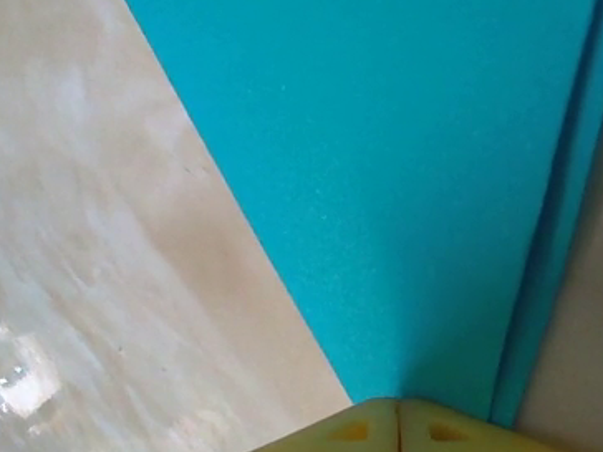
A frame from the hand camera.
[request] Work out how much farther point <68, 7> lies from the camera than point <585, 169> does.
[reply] About 5.4 cm.
